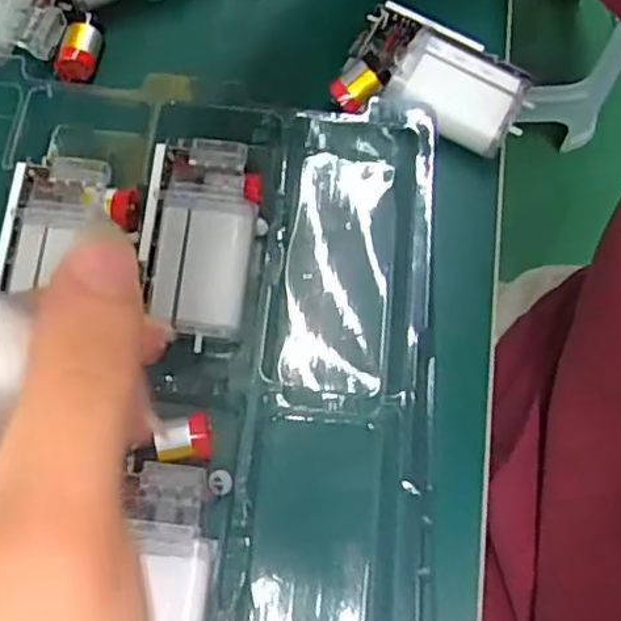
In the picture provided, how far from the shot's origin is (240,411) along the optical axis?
0.298 m

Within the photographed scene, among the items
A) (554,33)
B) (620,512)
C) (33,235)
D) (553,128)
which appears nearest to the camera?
(33,235)

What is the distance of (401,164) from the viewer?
13.10 inches

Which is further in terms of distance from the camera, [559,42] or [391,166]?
[559,42]

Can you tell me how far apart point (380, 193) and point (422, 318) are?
5.9 centimetres

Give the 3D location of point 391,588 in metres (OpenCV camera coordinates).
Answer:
(0.031, 0.107, 0.306)

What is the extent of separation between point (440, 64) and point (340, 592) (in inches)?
8.74

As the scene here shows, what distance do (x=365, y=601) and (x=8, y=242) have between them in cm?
19.7

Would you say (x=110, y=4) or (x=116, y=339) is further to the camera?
(x=110, y=4)

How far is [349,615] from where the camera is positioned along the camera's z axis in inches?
11.79

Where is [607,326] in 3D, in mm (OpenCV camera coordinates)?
(150, 7, 393)

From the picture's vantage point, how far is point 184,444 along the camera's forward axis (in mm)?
285

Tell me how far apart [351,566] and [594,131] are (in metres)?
0.987

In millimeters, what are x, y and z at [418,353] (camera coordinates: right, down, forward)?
(47, 19, 342)

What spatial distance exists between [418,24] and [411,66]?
0.021m

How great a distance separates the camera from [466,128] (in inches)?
12.83

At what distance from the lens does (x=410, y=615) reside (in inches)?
11.75

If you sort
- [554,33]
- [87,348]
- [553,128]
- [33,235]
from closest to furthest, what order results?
1. [87,348]
2. [33,235]
3. [553,128]
4. [554,33]

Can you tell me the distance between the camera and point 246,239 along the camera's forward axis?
303mm

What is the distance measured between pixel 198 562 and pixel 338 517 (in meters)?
0.073

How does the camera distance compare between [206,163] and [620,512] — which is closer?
[206,163]

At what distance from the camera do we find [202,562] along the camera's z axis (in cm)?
26.8

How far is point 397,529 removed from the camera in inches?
12.58
